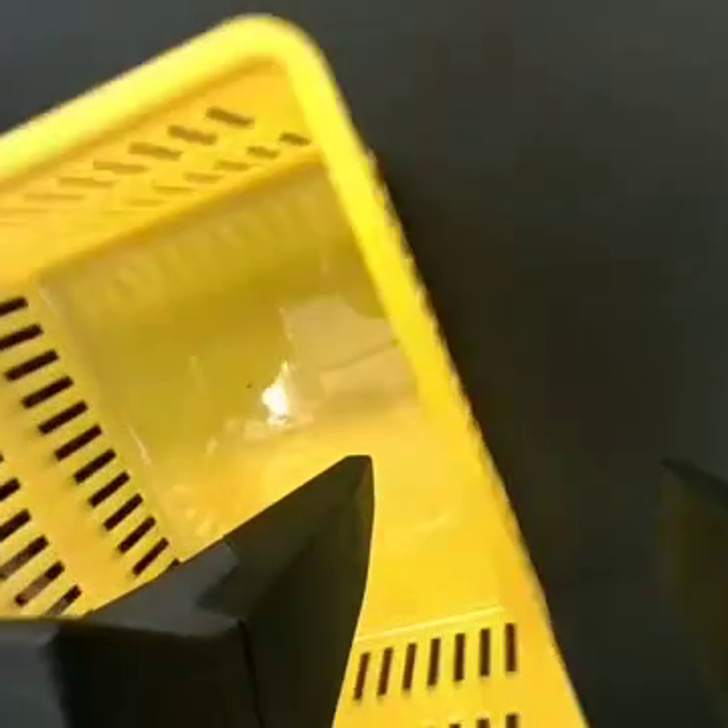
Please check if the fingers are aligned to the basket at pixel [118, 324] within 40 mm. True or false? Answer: false
